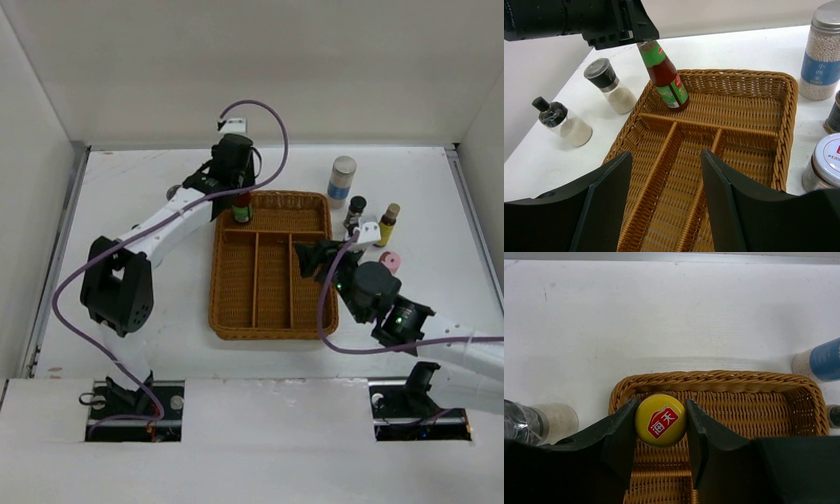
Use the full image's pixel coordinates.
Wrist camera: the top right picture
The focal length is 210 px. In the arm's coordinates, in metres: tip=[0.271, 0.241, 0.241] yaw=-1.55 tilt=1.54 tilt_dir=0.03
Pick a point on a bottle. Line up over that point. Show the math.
Bottle: pixel (669, 84)
Where the gripper would land: (718, 223)
Offset right in the picture: about -0.042 m
Offset up in the picture: about 0.223 m
Picture right, in the arm's axes = (cos(yaw), sin(yaw)) = (cos(-1.55), sin(-1.55)) = (0.021, -1.000)
Picture up, in the arm's axes = (-sin(yaw), cos(yaw)) = (1.000, 0.021)
Move = offset right * picture right + offset up * picture up = -0.042 * (0.021, -1.000) + 0.223 * (1.000, 0.021) = (0.222, 0.047) m
New position = tip + move = (0.271, 0.241) + (0.222, 0.047) = (0.493, 0.288) m
Distance to move = sqrt(0.222^2 + 0.047^2) = 0.227 m
Lined up before the move (within 0.02 m)? 0.227 >= 0.02, so no
